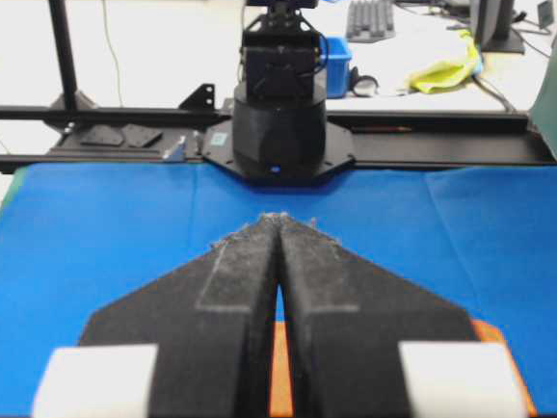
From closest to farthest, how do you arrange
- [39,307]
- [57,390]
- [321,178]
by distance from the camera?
[57,390] < [39,307] < [321,178]

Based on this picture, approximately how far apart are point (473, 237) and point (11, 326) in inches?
19.31

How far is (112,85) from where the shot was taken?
1.173 meters

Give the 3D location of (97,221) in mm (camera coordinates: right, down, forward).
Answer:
(-208, 14, 720)

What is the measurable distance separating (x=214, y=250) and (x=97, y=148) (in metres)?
0.808

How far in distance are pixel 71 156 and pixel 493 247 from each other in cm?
56.2

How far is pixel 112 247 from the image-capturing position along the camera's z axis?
0.676 meters

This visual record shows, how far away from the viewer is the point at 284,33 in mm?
753

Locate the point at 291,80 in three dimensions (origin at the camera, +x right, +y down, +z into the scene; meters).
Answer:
(0.016, -0.161, 0.785)

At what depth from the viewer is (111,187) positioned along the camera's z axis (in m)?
0.789

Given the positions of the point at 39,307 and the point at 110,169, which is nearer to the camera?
the point at 39,307

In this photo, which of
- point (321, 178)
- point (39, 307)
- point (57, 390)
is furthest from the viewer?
point (321, 178)

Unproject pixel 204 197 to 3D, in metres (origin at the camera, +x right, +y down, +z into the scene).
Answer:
(-0.091, -0.014, 0.774)

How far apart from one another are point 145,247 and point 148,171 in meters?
0.178

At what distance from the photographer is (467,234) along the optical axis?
0.716 m

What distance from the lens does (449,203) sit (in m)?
0.775

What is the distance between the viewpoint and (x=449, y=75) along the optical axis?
1253mm

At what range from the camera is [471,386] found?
7.8 cm

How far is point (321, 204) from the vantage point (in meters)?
0.767

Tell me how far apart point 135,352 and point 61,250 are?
2.053ft

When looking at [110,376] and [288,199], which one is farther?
[288,199]

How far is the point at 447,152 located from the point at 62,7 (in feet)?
1.969
